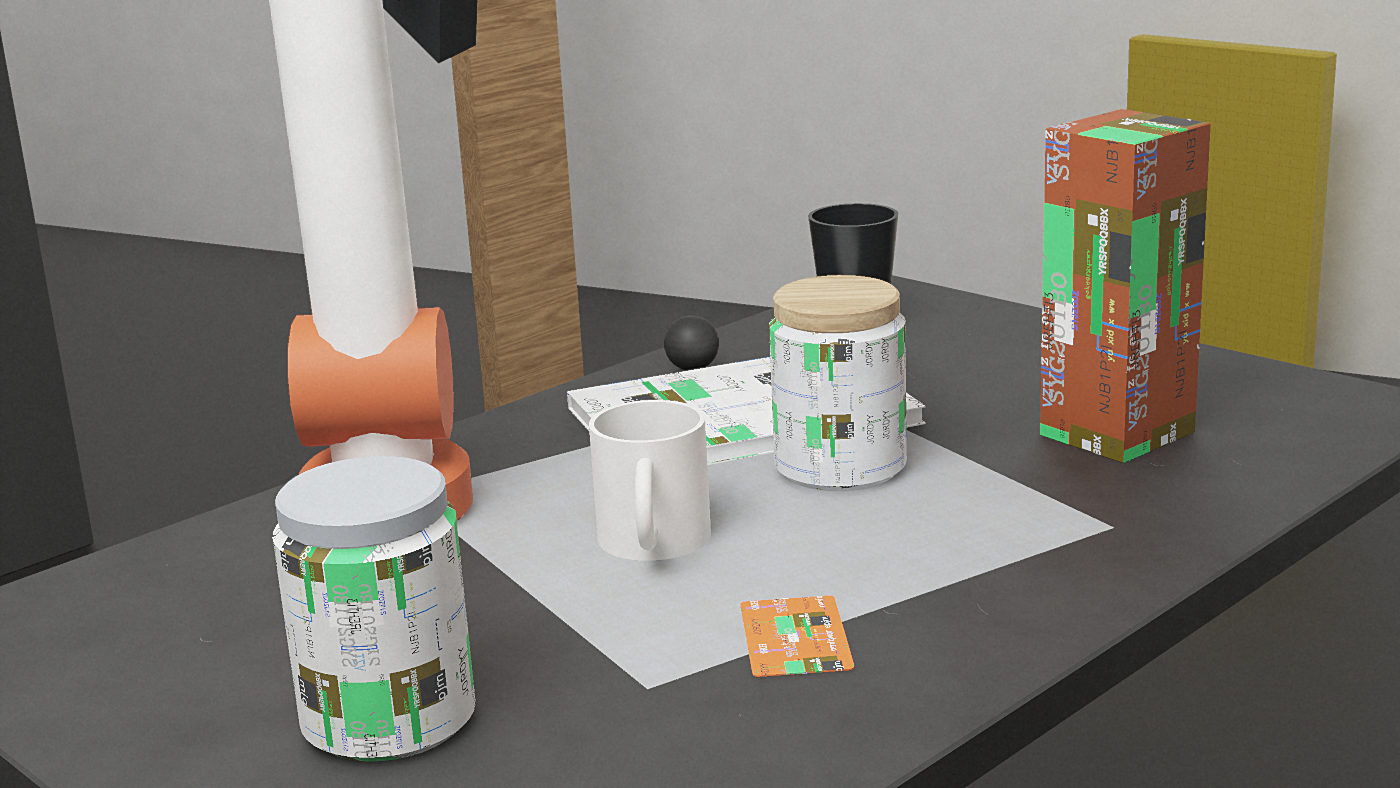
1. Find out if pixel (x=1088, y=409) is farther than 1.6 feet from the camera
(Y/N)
Y
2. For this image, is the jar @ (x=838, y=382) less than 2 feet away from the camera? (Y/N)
N
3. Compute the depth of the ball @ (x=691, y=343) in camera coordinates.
approx. 4.5 feet
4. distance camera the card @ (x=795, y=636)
approx. 3.2 feet
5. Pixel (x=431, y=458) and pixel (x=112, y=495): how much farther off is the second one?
approx. 6.4 feet
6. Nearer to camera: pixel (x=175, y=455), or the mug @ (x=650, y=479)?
the mug @ (x=650, y=479)
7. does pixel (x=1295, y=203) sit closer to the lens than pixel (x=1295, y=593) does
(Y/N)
N
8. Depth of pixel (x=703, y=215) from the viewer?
approx. 12.9 feet
